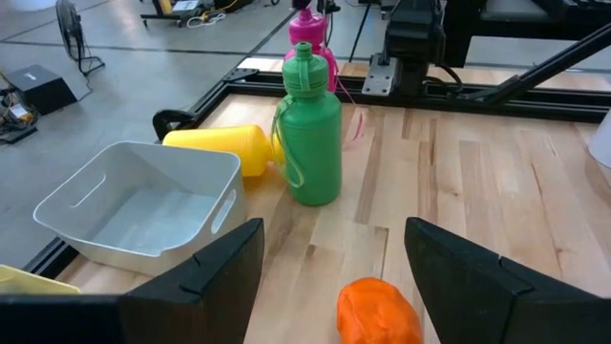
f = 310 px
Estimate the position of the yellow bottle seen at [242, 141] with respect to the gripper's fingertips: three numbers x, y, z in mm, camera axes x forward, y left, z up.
(306, 98, 64)
